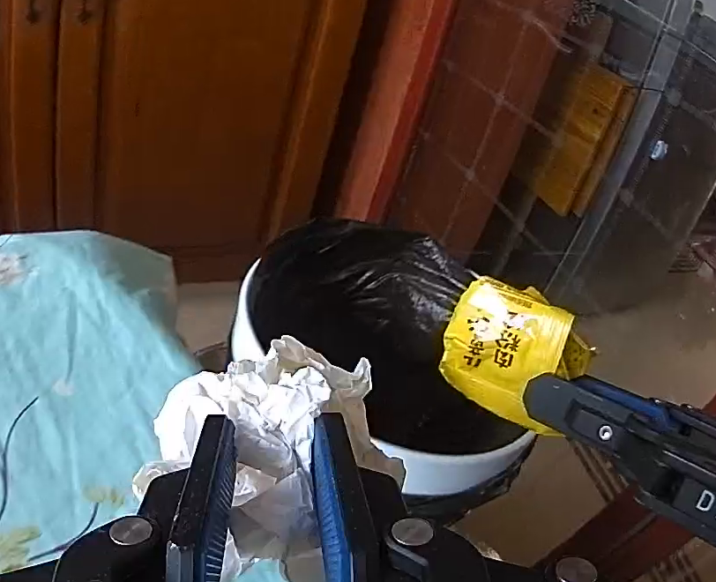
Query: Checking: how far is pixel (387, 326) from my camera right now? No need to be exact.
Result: 17 inches
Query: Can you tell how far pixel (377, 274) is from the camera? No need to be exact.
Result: 16 inches
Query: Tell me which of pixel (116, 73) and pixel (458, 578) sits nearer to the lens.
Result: pixel (458, 578)
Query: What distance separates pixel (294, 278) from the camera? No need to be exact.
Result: 15 inches
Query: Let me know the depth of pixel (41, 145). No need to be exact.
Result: 27 inches
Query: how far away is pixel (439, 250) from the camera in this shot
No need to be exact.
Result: 16 inches
